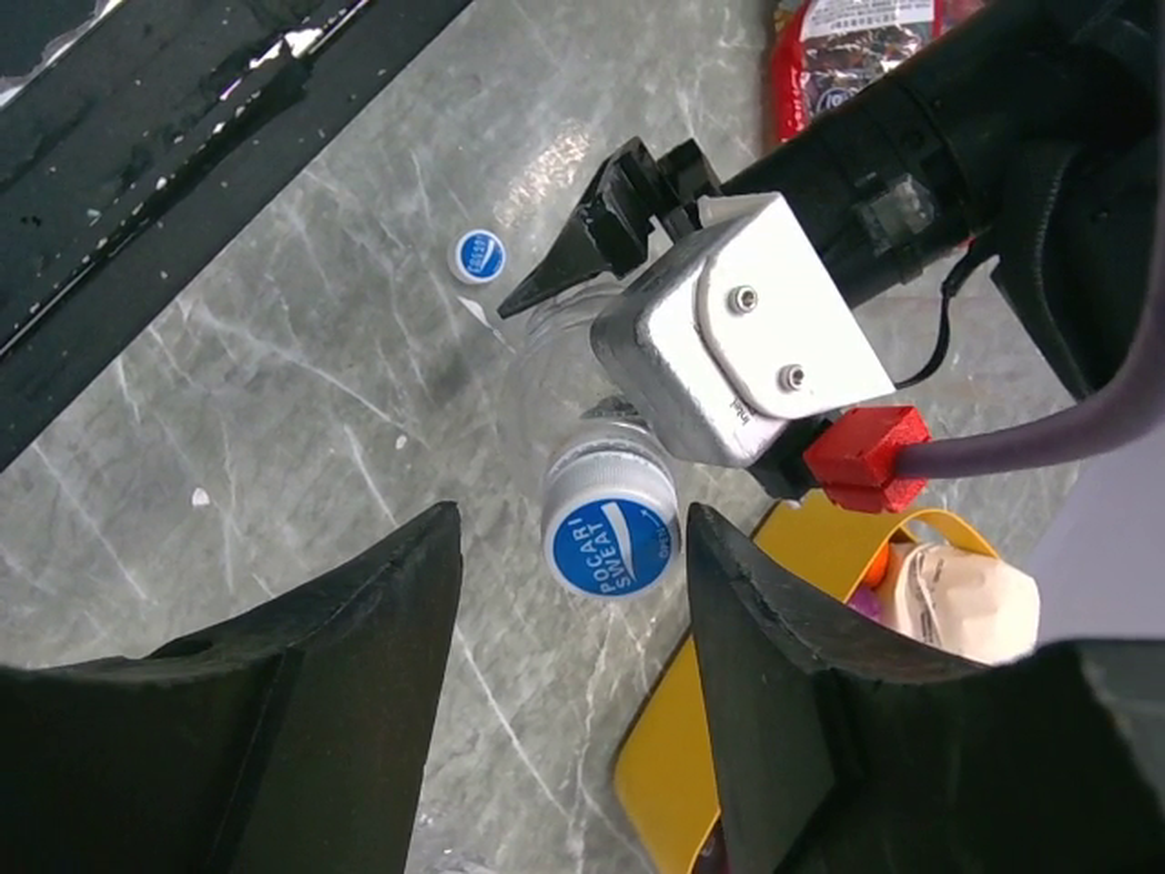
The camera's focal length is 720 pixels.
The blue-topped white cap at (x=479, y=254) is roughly 1.2 inches across.
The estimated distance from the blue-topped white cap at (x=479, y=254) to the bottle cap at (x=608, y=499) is 11.4 inches.
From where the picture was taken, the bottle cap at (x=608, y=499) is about 5.7 inches away.
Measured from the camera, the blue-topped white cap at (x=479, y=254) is 15.8 inches away.
